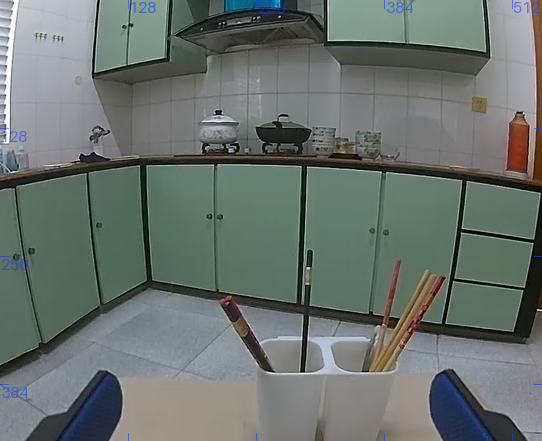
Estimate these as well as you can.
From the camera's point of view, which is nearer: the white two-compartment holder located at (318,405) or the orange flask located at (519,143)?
the white two-compartment holder
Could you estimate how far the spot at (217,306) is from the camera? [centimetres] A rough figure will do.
199 cm
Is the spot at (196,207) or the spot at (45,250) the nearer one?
the spot at (45,250)
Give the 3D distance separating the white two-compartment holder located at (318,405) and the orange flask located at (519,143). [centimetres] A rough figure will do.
187 cm
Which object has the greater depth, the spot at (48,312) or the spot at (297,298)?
the spot at (297,298)
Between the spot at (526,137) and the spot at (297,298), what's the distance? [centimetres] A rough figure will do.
147 cm
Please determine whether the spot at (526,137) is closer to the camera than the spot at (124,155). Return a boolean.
true
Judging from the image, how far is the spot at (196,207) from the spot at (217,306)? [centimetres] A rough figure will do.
54 cm
